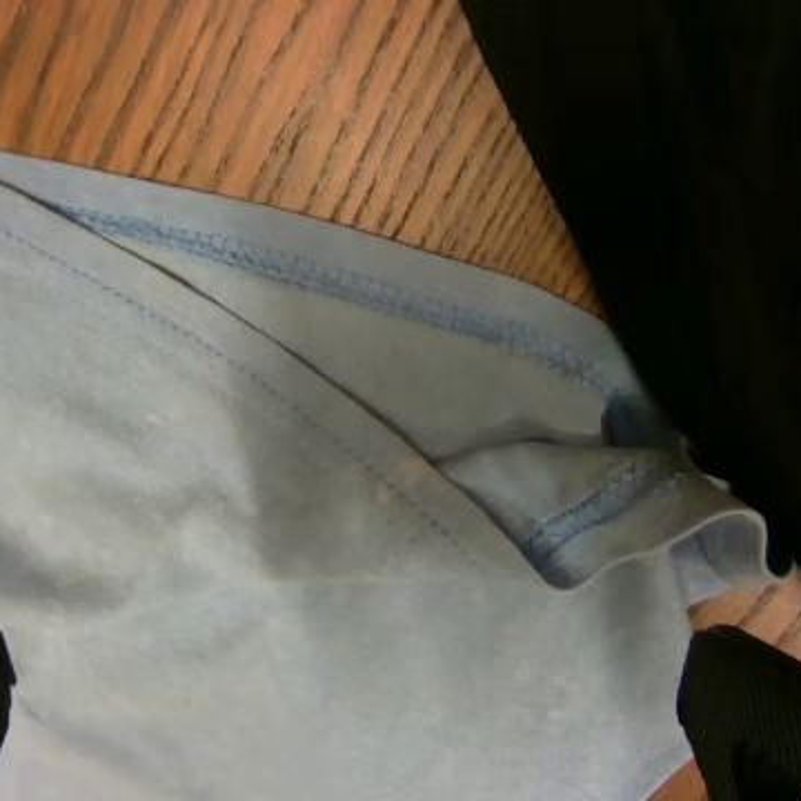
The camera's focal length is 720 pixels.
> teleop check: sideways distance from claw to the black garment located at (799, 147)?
7.8 cm to the right.
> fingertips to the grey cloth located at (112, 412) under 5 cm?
No.
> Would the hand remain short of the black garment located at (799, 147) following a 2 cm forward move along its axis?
Yes.
